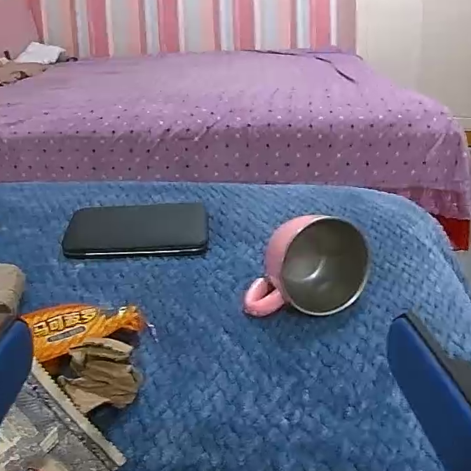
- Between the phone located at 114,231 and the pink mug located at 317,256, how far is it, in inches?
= 8.4
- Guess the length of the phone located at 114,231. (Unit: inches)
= 6.1
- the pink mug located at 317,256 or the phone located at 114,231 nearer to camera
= pink mug
